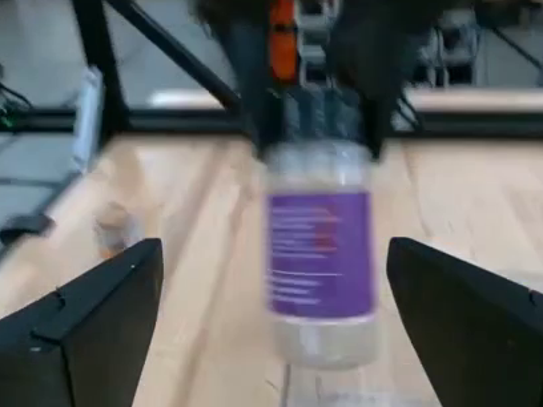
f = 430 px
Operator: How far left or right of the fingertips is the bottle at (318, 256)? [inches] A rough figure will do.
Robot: 1 to the right
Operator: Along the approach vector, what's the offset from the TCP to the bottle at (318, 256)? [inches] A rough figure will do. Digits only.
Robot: 2
